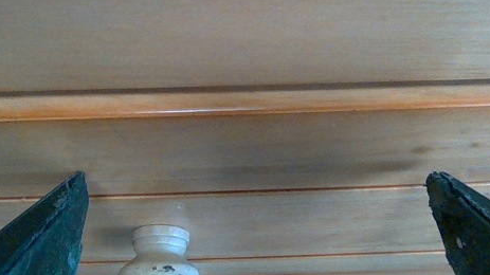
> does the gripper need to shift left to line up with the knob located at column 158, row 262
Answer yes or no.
yes
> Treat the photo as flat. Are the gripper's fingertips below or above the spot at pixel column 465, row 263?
above
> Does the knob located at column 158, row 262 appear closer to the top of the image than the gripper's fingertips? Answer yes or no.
no
